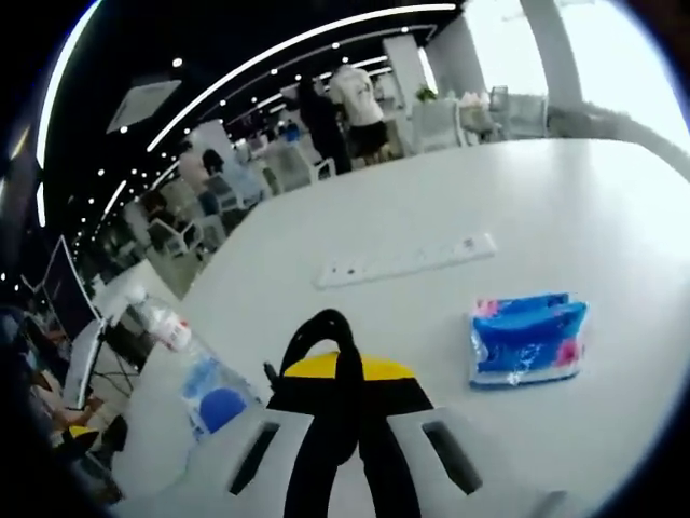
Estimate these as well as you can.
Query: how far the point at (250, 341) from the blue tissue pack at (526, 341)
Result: I get 368 mm.
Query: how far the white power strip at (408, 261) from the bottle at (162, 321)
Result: I get 387 mm.
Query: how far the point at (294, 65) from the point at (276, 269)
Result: I get 5458 mm.
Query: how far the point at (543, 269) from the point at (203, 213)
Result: I get 3617 mm.
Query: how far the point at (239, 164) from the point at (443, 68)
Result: I get 4805 mm.
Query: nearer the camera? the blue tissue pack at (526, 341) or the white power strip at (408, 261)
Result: Pretty sure it's the blue tissue pack.
